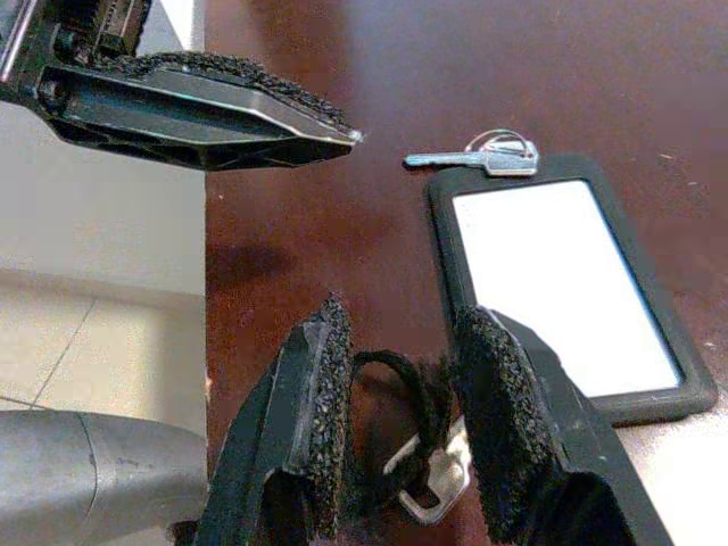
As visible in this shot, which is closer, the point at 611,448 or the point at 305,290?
the point at 611,448

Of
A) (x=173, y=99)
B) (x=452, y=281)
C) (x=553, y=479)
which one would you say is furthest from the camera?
(x=452, y=281)

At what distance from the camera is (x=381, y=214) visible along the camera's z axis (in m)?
0.176

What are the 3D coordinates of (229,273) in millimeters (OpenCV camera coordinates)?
(-49, 2, 167)

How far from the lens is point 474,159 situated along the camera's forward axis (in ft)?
0.600

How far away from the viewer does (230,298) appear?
0.161 metres

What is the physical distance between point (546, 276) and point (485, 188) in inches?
1.70

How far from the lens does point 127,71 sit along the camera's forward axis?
10.9 centimetres

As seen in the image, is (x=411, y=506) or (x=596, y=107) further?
(x=596, y=107)

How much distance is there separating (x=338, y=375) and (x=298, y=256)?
0.296 ft

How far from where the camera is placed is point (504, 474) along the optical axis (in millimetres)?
74

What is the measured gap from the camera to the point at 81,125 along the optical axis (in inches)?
4.59

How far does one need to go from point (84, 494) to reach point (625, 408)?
323 mm

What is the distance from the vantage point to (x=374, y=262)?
164 mm

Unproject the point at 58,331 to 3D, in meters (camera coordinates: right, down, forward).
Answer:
(-0.594, 0.122, 0.897)

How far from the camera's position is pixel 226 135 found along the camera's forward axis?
0.114 m

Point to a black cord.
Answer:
[416, 399]

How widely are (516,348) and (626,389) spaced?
0.068m
